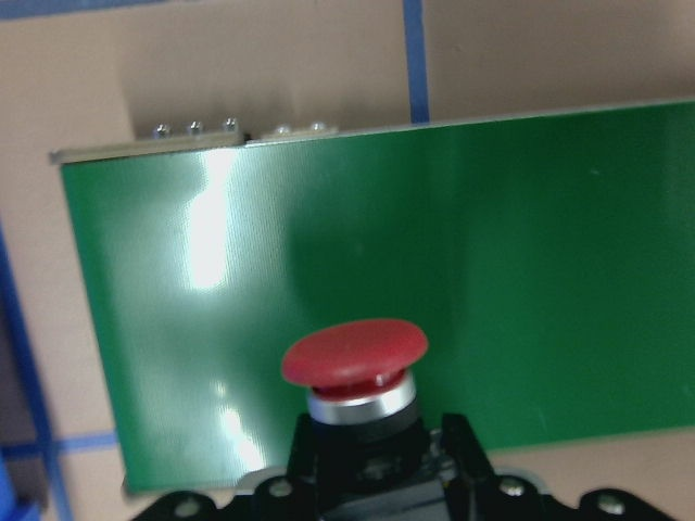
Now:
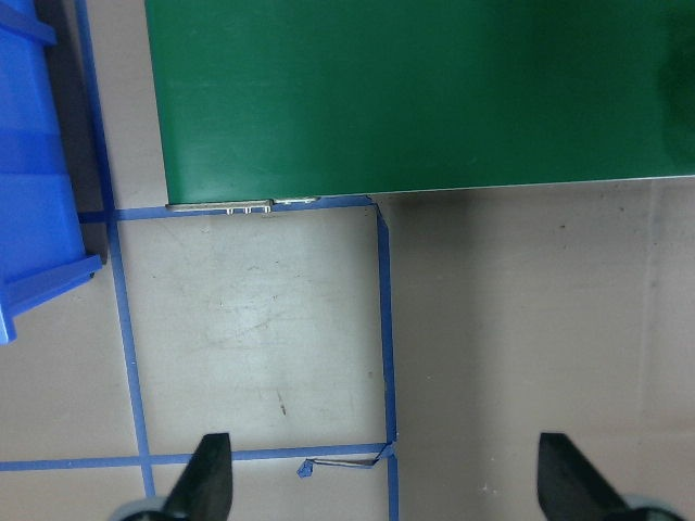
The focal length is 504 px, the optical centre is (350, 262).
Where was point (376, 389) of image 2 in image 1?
out of view
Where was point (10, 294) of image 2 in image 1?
out of view
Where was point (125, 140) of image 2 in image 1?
[59, 346]
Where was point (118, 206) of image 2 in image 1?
[58, 435]
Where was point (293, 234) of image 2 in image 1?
hidden
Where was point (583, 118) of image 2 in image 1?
out of view
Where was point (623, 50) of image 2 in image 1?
out of view
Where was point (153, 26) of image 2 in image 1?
[76, 233]
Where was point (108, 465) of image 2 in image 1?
out of view
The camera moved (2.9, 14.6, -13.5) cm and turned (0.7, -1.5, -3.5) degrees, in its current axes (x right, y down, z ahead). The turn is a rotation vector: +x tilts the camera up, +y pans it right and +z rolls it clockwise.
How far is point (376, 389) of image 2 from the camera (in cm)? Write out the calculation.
In image 1: out of view, so can't triangulate
Depth by eye ≈ 47.3 cm
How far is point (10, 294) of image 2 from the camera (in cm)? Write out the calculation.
In image 1: out of view, so can't triangulate
Depth by eye ≈ 32.5 cm
